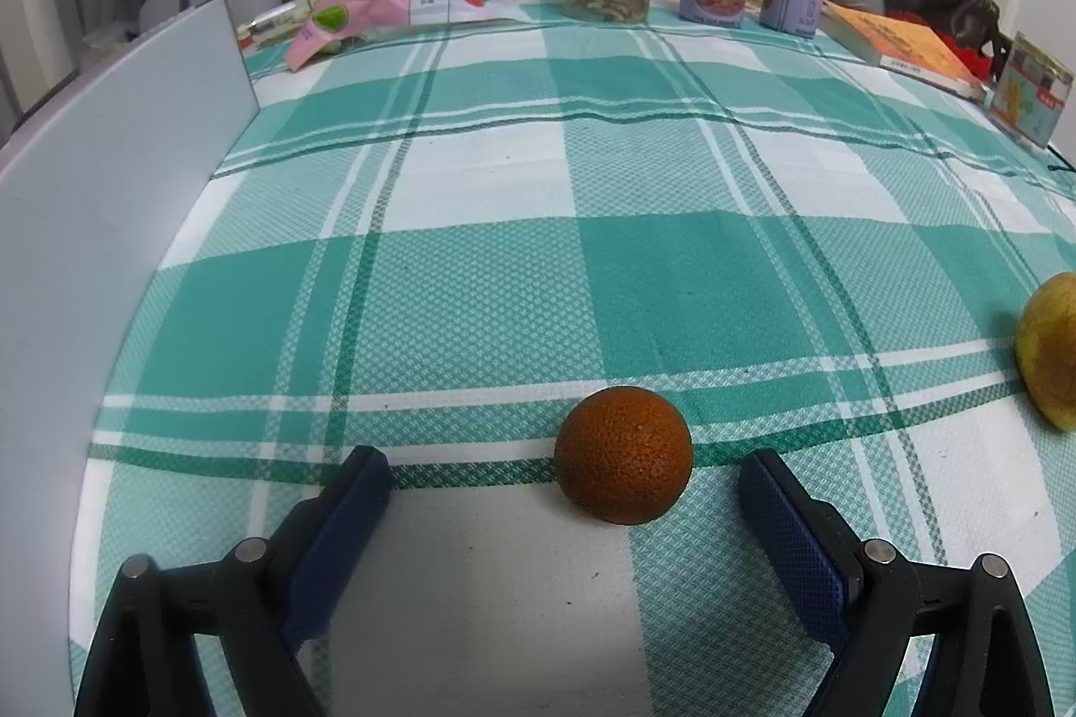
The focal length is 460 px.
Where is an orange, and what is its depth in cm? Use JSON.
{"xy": [624, 455], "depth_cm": 9.3}
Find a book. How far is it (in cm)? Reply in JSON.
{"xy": [905, 46], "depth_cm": 35.0}
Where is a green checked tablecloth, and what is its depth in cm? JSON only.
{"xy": [493, 252], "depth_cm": 16.2}
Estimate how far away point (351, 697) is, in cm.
7.6
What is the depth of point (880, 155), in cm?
21.9
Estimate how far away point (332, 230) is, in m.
0.173
